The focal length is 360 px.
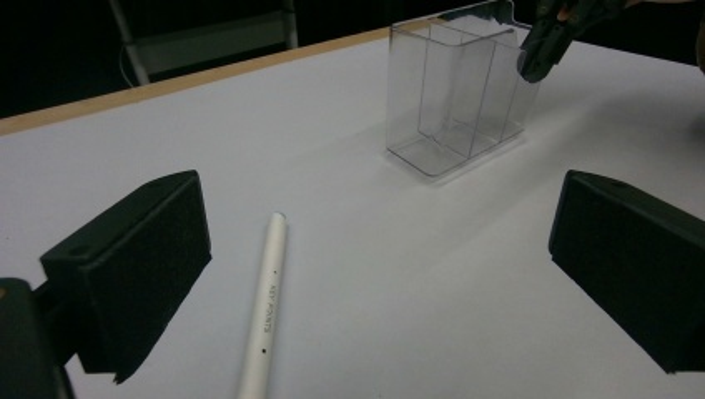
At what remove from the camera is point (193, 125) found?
37.6cm

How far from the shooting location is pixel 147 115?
0.39m

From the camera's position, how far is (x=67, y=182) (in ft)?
0.99

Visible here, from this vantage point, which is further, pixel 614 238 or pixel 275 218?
pixel 275 218

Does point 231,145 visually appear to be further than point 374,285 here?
Yes

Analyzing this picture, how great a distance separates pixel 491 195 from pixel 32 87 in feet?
6.55

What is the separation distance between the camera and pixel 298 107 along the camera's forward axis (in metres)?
0.41

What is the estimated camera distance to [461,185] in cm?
29.3

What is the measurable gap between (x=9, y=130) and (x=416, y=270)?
47.4 centimetres

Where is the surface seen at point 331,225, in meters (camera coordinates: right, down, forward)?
(-0.015, 0.018, 0.260)

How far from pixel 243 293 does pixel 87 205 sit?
0.536 feet

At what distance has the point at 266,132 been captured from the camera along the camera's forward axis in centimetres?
36.3

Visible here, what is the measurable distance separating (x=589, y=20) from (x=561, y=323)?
0.21m

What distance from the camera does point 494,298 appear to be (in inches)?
8.28

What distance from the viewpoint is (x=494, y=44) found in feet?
0.79

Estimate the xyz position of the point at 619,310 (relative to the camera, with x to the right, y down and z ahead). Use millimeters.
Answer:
(54, 22, 73)

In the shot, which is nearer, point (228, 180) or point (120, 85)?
point (228, 180)

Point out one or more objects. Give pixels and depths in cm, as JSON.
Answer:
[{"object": "box", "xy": [453, 100], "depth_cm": 24.5}, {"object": "pen", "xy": [268, 306], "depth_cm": 19.7}]
